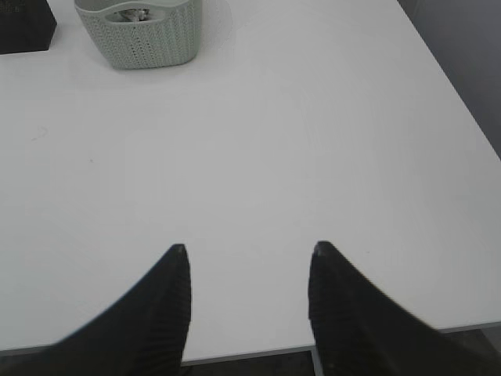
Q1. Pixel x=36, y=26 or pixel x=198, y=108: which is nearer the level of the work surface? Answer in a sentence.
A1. Pixel x=198, y=108 is lower.

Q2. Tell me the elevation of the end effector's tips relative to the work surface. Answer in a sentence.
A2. The tips are 220 millimeters up.

